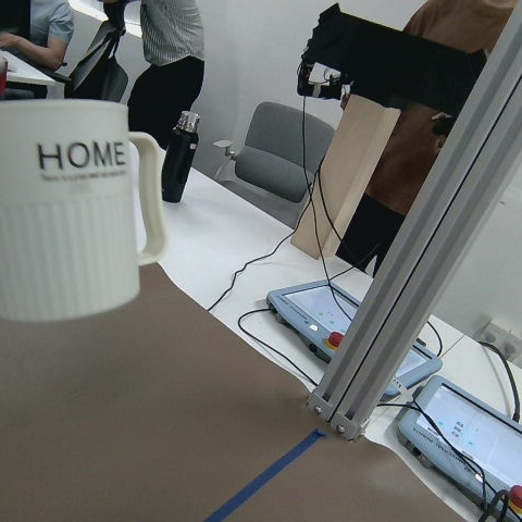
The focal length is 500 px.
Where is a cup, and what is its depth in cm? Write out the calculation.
Position in the image: (44, 162)
Edges: (49, 100), (92, 313)
Size in the image = sqrt((92 - 49)**2 + (313 - 100)**2) = 217 px
True size ~ 11.2 cm
Distance from the camera = focal length * true size / size in the image = 500 * 11.2 / 217 = 25.8 cm
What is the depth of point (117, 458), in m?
0.46
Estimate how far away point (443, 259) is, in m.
0.47
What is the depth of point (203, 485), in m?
0.46
